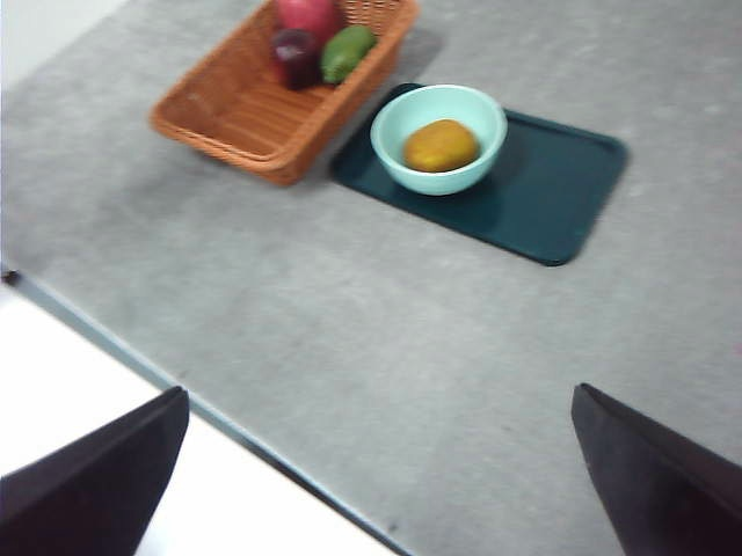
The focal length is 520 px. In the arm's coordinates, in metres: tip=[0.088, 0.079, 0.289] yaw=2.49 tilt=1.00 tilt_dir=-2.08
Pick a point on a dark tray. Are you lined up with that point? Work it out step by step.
Dark tray: at (535, 207)
Going straight down, the gripper lands: below the image
Offset right in the image: about 0.091 m
Offset up in the image: about 0.292 m
Image right, in the arm's axes = (cos(yaw), sin(yaw)) = (cos(2.49), sin(2.49)) = (-0.795, 0.606)
Image up, in the arm's axes = (-sin(yaw), cos(yaw)) = (-0.606, -0.795)
Move = offset right * image right + offset up * image up = 0.091 * (-0.795, 0.606) + 0.292 * (-0.606, -0.795) = (-0.249, -0.177) m
Goal = tip + move = (0.088, 0.079) + (-0.249, -0.177) = (-0.161, -0.098) m
Distance to move = sqrt((-0.249)^2 + (-0.177)^2) = 0.305 m
Lined up (within 0.02 m)? 0.305 >= 0.02, so no
